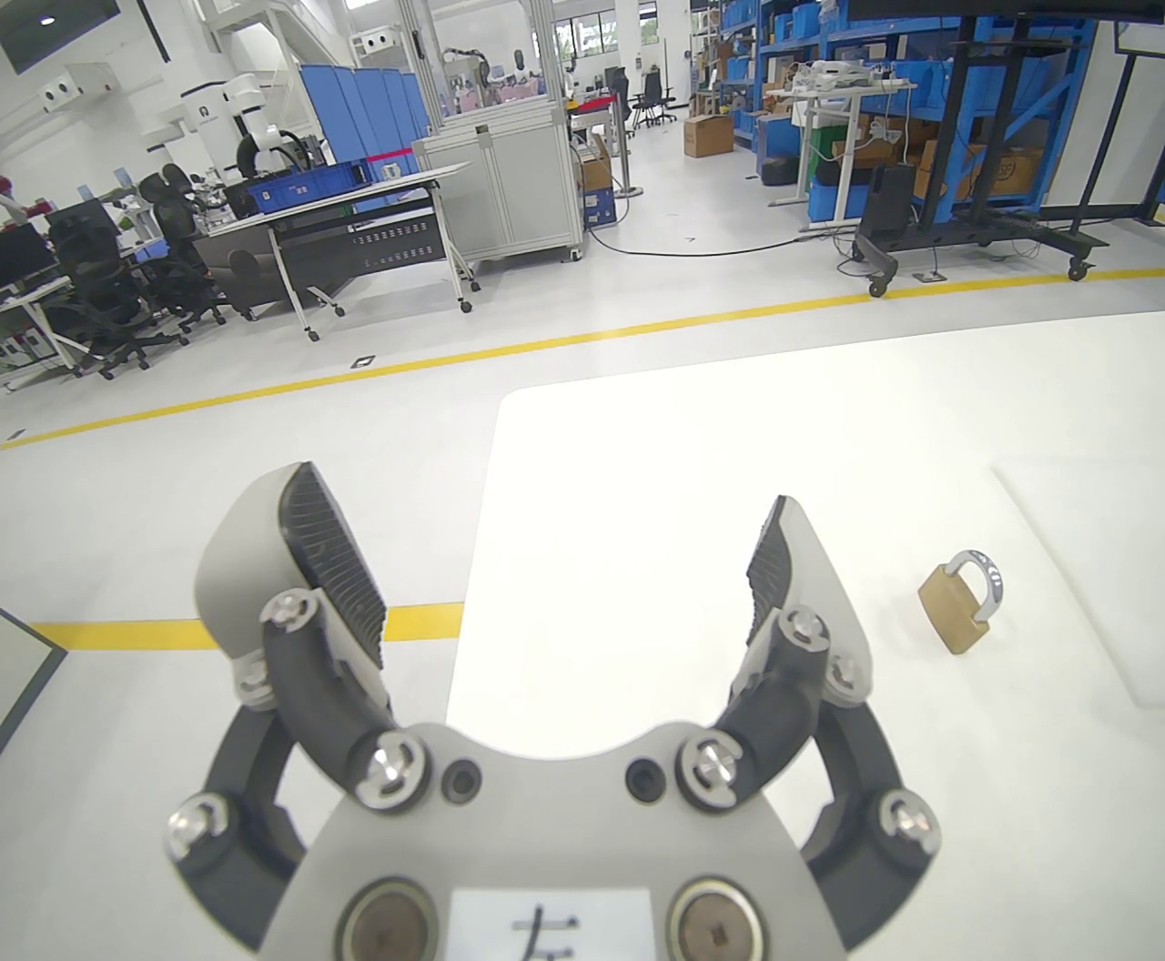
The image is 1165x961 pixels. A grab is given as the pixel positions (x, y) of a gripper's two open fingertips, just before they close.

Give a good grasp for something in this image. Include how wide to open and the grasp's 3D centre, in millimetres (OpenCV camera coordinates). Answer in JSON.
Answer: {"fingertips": [[928, 547], [998, 652]], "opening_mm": 71, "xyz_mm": [232, 68, 243]}

